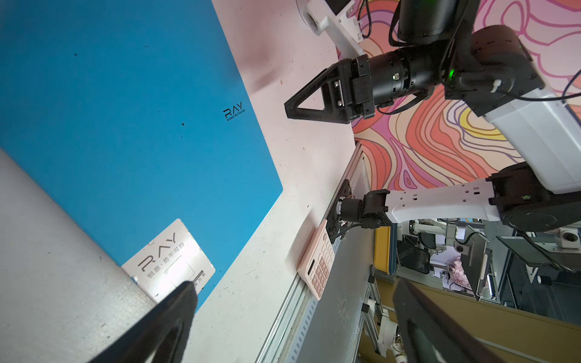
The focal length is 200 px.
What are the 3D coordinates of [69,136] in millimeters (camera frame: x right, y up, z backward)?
(-177, 32, -161)

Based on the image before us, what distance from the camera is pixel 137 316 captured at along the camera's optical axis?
7.84 inches

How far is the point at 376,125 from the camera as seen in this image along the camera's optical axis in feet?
2.376

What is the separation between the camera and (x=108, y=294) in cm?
18.1

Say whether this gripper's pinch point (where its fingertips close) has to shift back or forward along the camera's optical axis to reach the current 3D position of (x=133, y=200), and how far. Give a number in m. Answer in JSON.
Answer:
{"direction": "forward", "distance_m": 0.102}

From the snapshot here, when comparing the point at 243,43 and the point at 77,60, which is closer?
the point at 77,60

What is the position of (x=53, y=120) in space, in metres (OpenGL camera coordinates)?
(-0.181, 0.042, -0.154)

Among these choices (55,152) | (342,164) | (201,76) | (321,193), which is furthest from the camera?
(342,164)

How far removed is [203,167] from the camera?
254mm

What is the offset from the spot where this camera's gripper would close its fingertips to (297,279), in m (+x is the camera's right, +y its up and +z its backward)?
(0.012, -0.149, -0.337)

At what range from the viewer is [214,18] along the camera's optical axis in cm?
26.6

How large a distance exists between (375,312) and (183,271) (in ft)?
3.092

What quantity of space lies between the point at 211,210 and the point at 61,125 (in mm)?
151

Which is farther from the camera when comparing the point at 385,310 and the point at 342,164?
the point at 385,310

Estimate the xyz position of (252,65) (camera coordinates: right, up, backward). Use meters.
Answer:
(-0.062, 0.168, -0.323)

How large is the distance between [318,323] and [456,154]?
2.094ft

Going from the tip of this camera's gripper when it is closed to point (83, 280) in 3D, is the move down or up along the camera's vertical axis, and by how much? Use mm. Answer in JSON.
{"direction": "down", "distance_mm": 28}

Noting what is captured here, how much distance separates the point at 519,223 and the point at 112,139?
1.886 ft

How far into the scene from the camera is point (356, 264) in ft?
2.446

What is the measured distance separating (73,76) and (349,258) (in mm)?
719

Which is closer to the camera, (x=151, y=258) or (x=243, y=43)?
(x=151, y=258)

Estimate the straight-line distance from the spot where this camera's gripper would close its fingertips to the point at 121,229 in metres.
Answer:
0.183

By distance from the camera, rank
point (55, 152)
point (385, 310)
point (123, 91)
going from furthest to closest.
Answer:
point (385, 310) → point (123, 91) → point (55, 152)

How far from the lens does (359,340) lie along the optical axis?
0.792 meters

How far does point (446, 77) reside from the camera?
24.9 centimetres

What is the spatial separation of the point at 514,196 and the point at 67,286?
0.575m

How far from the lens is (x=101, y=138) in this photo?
17.7 centimetres
